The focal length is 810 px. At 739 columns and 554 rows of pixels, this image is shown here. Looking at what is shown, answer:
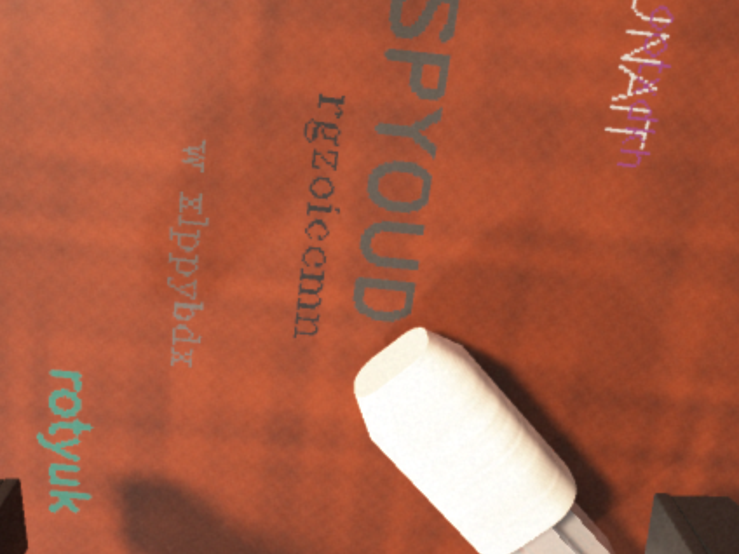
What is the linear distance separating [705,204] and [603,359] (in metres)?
0.026

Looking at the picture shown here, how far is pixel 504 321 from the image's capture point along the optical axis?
0.390 ft

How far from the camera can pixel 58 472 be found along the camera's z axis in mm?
124

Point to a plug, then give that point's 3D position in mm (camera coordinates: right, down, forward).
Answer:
(483,464), at (15, 25, 111)

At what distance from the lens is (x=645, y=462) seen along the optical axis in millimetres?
128

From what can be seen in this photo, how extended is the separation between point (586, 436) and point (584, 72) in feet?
0.179

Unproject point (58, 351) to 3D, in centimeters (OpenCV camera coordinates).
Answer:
(-4.6, 1.1, 11.7)

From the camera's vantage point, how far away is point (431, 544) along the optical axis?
132 mm

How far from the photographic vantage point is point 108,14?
101mm

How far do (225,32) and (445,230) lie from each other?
40 millimetres

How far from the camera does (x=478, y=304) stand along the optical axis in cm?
11.8

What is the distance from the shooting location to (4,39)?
0.334ft

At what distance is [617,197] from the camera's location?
11.3 centimetres

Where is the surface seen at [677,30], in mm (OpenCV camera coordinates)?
(39, -32, 106)
